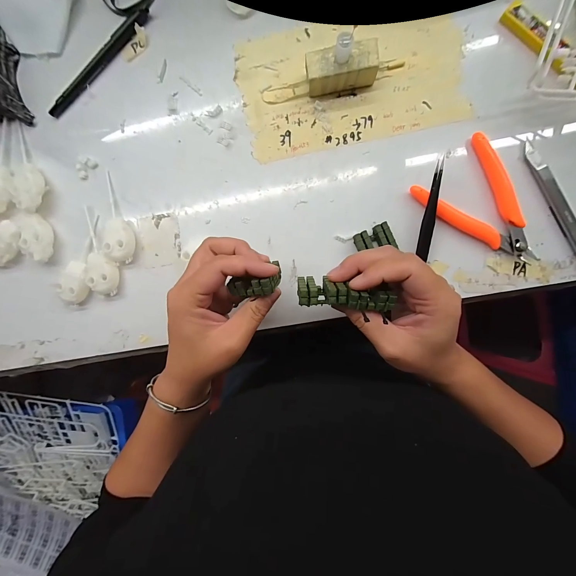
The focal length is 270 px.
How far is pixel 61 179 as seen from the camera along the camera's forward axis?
0.29m

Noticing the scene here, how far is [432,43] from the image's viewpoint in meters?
0.26

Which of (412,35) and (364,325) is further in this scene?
(412,35)

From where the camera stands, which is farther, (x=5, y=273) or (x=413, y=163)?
(x=5, y=273)

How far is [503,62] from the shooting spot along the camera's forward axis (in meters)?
0.25

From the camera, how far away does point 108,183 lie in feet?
0.95

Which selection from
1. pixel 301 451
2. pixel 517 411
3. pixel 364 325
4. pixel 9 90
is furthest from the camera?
pixel 301 451

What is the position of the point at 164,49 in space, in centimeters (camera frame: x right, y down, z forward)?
(-12.7, -24.5, 28.0)

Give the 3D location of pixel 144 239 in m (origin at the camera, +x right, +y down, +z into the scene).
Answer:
(-0.154, -0.052, 0.292)

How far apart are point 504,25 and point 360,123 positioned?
150 mm

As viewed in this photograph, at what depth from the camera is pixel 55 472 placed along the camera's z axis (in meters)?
0.48

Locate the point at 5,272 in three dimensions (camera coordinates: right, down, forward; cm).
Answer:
(-31.9, -1.7, 30.8)

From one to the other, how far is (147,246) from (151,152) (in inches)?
3.87

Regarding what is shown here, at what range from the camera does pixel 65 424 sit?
0.50 m

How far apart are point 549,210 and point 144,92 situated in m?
0.41

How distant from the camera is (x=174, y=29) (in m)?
0.28

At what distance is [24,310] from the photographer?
1.017 ft

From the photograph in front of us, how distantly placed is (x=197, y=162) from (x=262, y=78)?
105 mm

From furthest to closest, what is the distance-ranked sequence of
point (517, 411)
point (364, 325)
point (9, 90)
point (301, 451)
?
point (301, 451), point (9, 90), point (517, 411), point (364, 325)

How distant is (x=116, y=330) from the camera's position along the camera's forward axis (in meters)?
0.30

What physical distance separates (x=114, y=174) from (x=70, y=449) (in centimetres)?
50.2

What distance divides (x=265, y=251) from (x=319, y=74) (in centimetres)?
16.6

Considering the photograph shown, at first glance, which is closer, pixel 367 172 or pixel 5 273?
pixel 367 172
